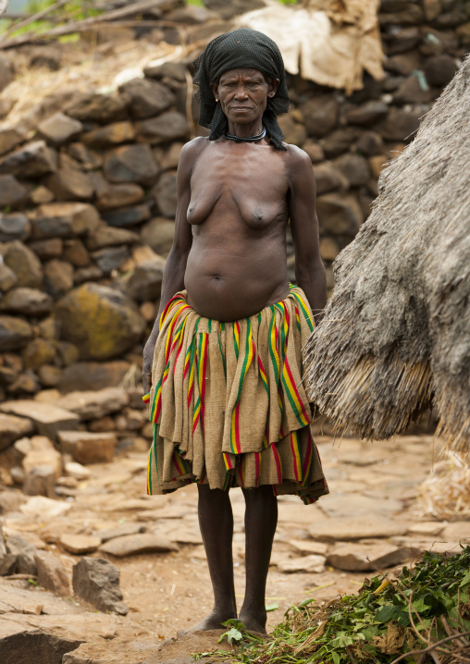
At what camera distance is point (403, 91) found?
14617 millimetres

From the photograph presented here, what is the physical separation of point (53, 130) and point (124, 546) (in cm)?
559

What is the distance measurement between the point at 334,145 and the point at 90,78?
252cm

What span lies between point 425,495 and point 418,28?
664 cm

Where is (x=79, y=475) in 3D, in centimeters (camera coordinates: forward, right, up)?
(1109, -115, -106)

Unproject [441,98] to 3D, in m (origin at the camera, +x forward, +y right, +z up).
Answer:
(5.11, 0.71, 0.80)

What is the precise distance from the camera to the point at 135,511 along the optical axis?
9.70 m

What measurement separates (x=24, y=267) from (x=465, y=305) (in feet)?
30.6

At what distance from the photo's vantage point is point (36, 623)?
525 cm

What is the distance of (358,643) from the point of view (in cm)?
425

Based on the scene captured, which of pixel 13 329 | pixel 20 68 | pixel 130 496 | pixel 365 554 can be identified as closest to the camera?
pixel 365 554

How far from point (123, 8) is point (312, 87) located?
7.68ft

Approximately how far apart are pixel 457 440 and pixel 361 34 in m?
11.1

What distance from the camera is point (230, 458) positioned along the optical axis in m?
4.94

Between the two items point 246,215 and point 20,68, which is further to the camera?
point 20,68

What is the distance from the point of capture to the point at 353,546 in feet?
26.3

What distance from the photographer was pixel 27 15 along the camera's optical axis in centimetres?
1463

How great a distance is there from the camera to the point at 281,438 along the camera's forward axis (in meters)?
5.00

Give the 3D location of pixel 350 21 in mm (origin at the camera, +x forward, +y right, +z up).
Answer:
(14125, 1085, 2924)

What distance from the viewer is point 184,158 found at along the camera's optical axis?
5.49 meters

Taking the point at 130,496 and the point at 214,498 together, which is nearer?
the point at 214,498

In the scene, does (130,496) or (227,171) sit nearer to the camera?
(227,171)

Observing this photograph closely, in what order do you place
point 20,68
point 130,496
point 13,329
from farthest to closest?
point 20,68 > point 13,329 > point 130,496
